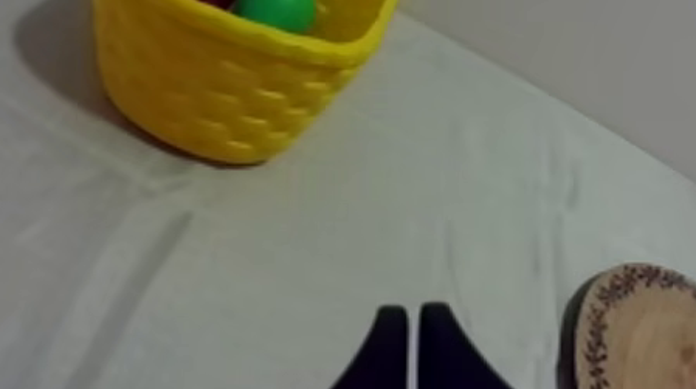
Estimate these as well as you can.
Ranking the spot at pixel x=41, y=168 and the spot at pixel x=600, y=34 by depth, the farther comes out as the spot at pixel x=600, y=34.
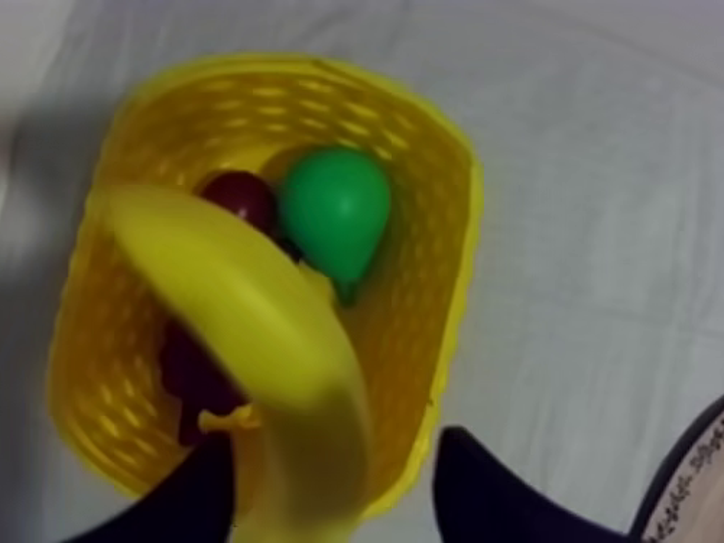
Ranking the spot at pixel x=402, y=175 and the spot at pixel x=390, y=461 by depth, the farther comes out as the spot at pixel x=402, y=175.
